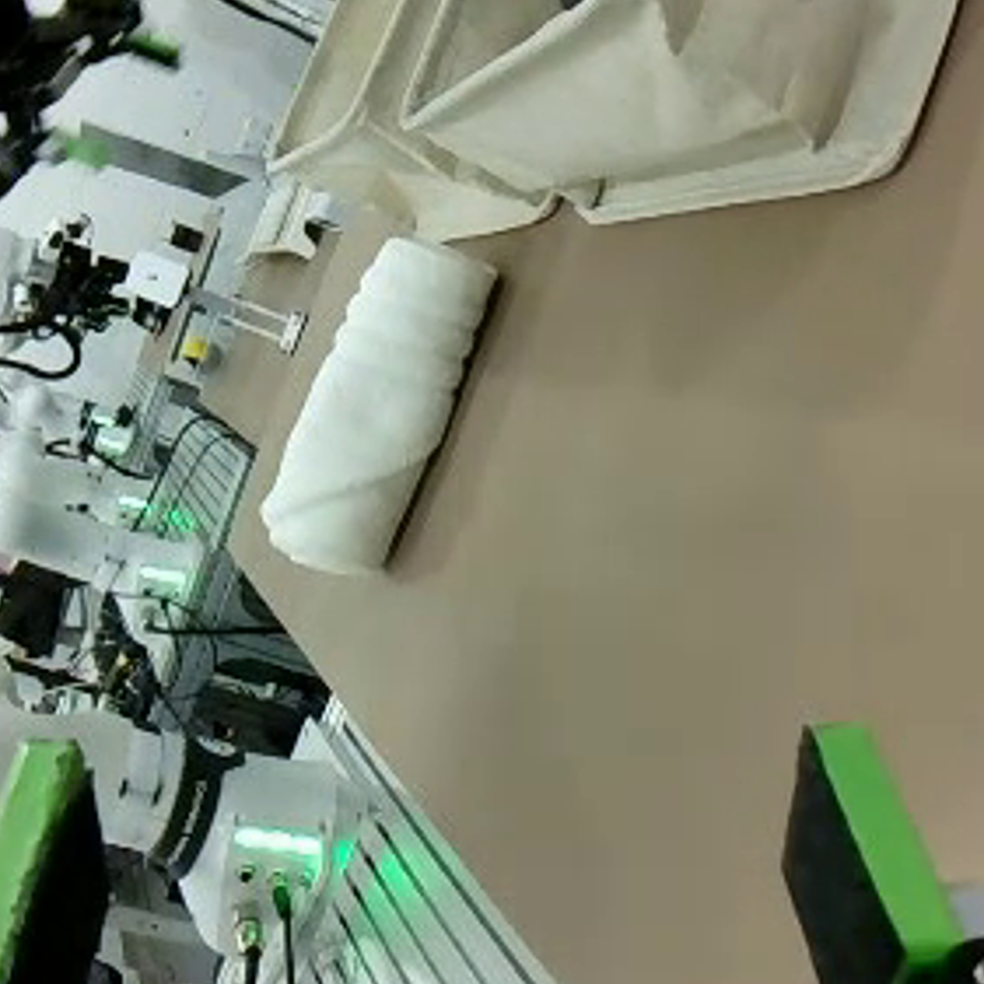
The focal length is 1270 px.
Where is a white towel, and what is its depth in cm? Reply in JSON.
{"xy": [383, 393], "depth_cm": 74.8}
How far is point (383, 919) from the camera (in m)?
0.95
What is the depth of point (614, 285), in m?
0.63
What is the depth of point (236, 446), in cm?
242.2
